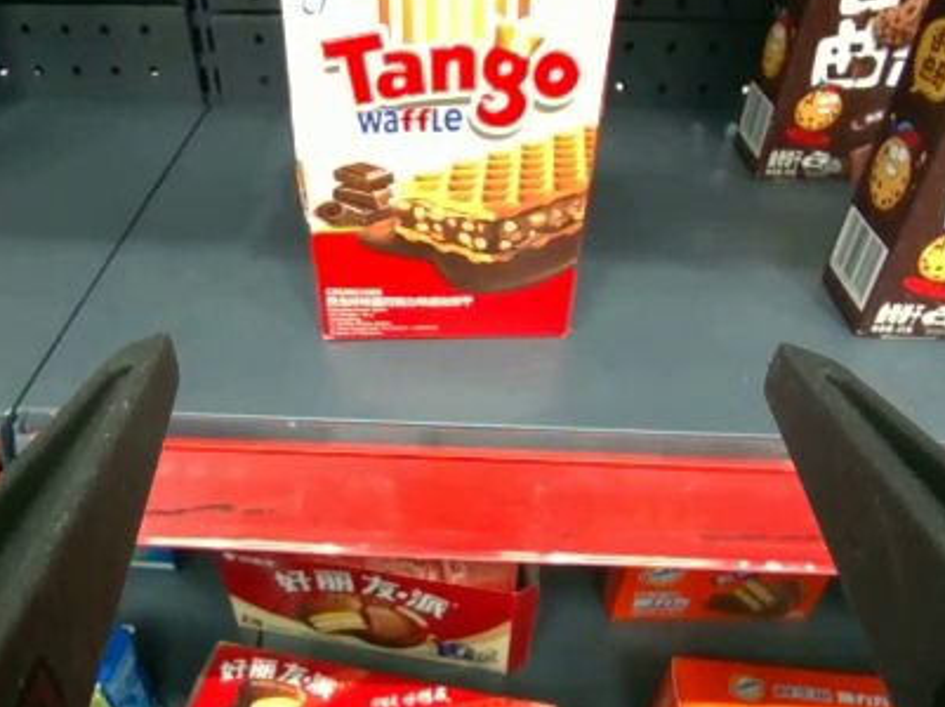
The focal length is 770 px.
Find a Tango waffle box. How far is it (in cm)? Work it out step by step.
Location: (451, 152)
Endpoints: (295, 152), (595, 152)
Size in pixels = 595 − 295 = 300 px
Actual size ≈ 9.4 cm
Distance = focal length × actual size ÷ size in pixels = 770 × 9.4 ÷ 300 = 24.1 cm
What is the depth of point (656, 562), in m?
0.252
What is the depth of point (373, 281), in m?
0.273
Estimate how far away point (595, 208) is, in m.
0.358
